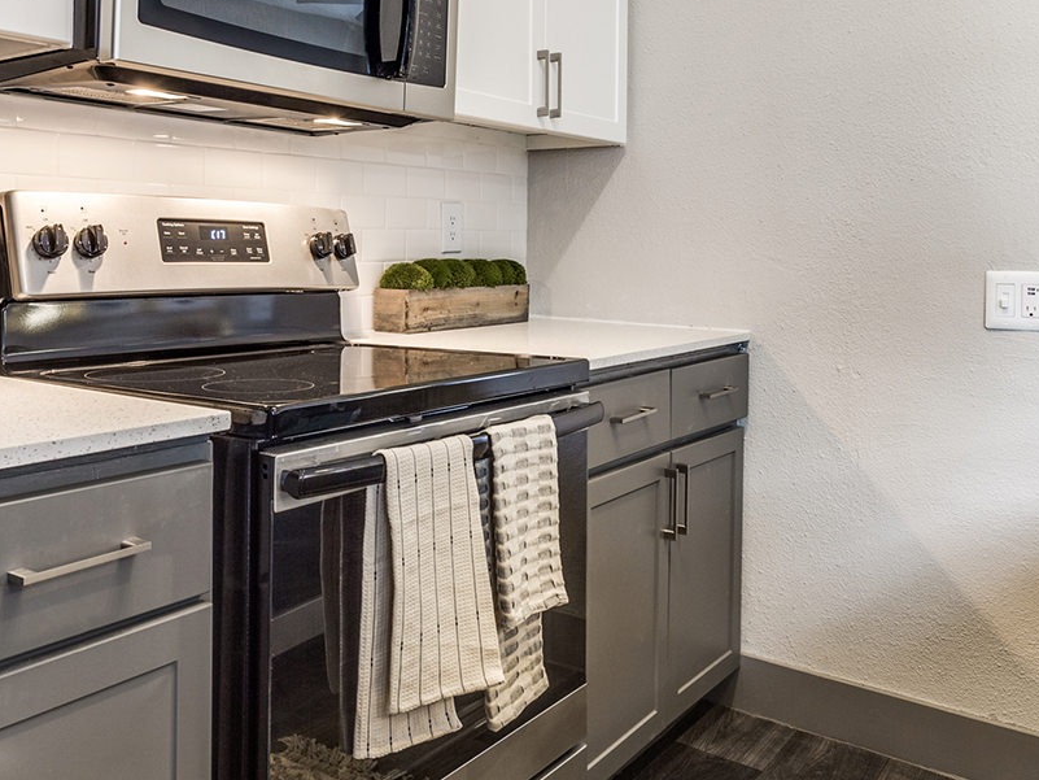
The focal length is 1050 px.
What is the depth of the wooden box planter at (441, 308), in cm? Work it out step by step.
Edge pixels: (373, 311), (529, 307)
Actual size ≈ 36.7 cm
Apparent size = √((529 - 373)² + (311 - 307)²) = 156 px
Depth = focal length × actual size / apparent size = 1050 × 36.7 / 156 = 247.0 cm
